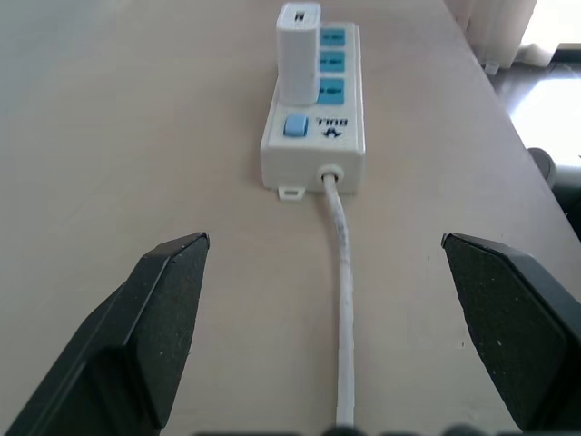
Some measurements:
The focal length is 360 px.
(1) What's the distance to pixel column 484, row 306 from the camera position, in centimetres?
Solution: 8.3
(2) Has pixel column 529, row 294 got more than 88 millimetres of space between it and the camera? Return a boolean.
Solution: false
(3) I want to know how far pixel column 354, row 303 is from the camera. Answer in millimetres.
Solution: 171
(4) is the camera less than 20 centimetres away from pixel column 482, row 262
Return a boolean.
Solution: true
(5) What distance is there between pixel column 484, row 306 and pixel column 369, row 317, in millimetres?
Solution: 88
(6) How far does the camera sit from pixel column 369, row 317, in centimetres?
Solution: 16.7
